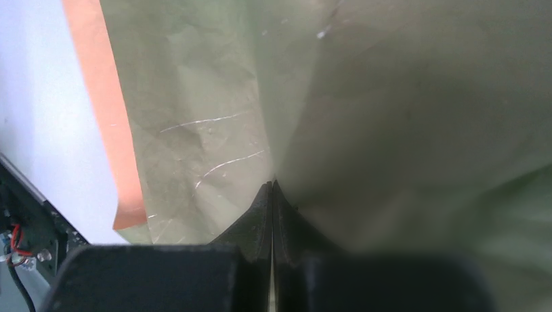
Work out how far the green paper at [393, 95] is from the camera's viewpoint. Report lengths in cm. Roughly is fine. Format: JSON {"value_cm": 11}
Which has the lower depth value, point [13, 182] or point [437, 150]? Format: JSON {"value": "point [437, 150]"}
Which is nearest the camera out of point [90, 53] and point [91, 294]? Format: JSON {"value": "point [91, 294]"}
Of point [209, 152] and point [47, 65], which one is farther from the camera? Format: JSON {"value": "point [47, 65]"}
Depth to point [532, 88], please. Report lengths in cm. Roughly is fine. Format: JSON {"value_cm": 9}
